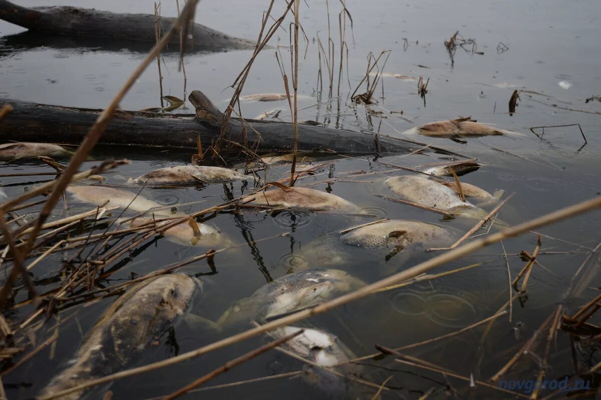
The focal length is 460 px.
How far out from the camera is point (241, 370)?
1870 mm

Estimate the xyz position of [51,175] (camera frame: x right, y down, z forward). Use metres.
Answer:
(-1.95, -0.19, 3.63)

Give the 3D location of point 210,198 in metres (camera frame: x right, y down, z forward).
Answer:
(-0.65, -0.01, 3.35)

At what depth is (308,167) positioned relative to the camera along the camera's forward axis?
3883mm

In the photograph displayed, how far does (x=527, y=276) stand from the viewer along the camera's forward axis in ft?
7.88

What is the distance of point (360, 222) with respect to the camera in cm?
305

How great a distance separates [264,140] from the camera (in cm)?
436

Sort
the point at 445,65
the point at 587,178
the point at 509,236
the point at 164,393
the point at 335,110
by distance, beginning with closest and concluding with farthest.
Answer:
the point at 509,236, the point at 164,393, the point at 587,178, the point at 335,110, the point at 445,65

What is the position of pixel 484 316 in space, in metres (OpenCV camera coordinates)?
(0.89, 0.56, 2.23)

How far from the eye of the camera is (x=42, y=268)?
7.93 feet

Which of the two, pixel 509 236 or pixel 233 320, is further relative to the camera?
pixel 233 320

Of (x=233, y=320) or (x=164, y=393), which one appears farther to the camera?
(x=233, y=320)

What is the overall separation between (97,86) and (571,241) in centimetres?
586

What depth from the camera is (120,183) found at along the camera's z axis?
3539mm

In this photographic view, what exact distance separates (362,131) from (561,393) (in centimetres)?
340

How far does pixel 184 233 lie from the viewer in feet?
8.93

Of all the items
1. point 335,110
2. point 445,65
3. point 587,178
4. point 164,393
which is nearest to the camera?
point 164,393

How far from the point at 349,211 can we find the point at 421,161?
1457mm

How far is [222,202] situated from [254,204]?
1.02 ft

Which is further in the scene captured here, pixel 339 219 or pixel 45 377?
pixel 339 219

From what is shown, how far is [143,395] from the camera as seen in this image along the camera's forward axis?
1724 mm

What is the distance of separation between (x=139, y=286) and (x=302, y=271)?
2.66 ft

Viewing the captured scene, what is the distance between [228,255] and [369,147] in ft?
7.21
